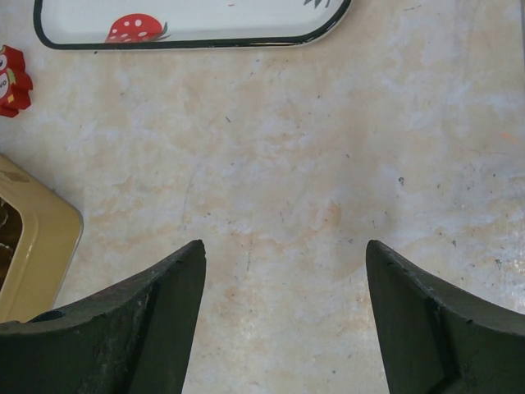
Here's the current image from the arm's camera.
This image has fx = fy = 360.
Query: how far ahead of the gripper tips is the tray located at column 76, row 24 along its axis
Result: ~30.8 cm
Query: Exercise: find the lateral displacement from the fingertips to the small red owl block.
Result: 31.8 cm to the left
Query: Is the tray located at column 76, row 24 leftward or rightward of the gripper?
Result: Left
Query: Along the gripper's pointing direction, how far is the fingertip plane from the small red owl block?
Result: ~27.6 cm
